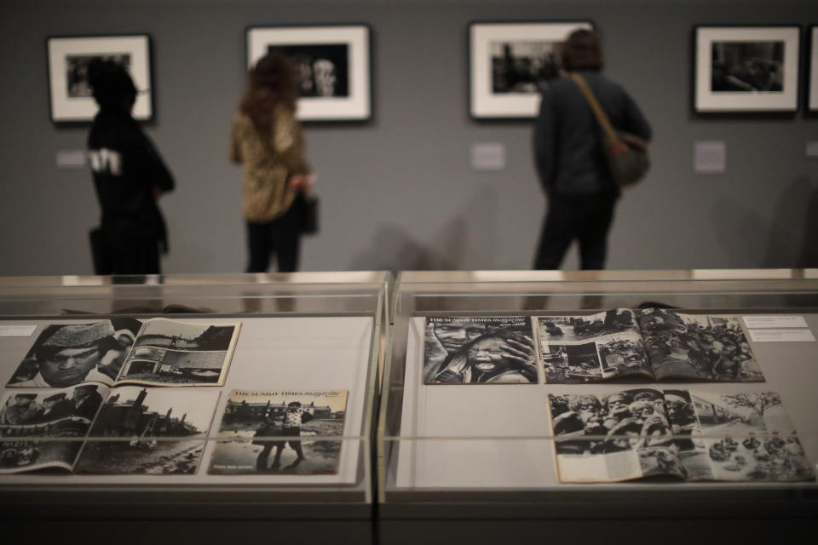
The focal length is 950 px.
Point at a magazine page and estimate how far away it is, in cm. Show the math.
Position in the image: (736, 436)
Opposite edges: (668, 412), (811, 467)
Size in pixels = sqrt((811 - 668)^2 + (467 - 412)^2) = 153 px
True size: about 34.3 cm
Distance = focal length * true size / size in pixels = 950 * 34.3 / 153 = 213.0 cm
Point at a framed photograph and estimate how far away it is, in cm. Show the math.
Position in the image: (322, 67)
Opposite edges: (251, 27), (371, 101)
Size in pixels = sqrt((371 - 251)^2 + (101 - 27)^2) = 141 px
True size: about 71.2 cm
Distance = focal length * true size / size in pixels = 950 * 71.2 / 141 = 479.7 cm
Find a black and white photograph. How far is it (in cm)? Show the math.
Position in the image: (149, 431)
Opposite edges: (81, 453), (214, 410)
Size in pixels = sqrt((214 - 81)^2 + (453 - 410)^2) = 140 px
True size: about 31.9 cm
Distance = focal length * true size / size in pixels = 950 * 31.9 / 140 = 216.5 cm
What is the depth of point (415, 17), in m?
4.818
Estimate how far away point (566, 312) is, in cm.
240.6
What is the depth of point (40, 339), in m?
2.402
